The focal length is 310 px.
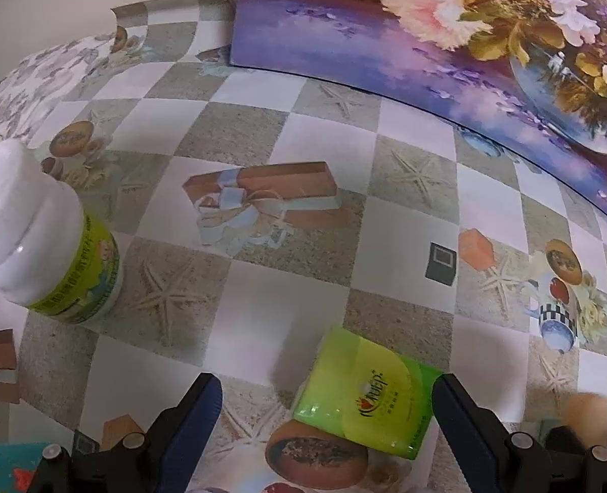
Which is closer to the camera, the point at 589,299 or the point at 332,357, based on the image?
the point at 332,357

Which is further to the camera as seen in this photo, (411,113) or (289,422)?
(411,113)

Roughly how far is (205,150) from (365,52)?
150 millimetres

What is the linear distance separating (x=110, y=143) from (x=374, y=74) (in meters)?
0.217

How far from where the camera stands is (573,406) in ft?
0.468

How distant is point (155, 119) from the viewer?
212 millimetres

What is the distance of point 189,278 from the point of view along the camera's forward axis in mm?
162

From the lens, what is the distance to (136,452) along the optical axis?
0.059 meters

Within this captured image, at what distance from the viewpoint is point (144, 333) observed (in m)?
0.147

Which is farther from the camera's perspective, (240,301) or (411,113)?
(411,113)

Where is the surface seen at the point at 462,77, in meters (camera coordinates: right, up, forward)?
(0.127, 0.148, 0.208)

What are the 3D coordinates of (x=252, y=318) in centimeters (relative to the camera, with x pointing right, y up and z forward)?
(-2.7, -3.7, 15.6)

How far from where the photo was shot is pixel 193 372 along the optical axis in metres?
0.141

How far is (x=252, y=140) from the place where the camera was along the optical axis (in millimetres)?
206

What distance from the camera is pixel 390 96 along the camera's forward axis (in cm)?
24.0

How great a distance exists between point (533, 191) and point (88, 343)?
14.02 inches

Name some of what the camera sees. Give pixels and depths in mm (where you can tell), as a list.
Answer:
- green tissue pack [366, 402]: 120 mm
- white bottle [38, 235]
- table [275, 301]: 161 mm

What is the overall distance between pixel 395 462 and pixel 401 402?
0.044 metres
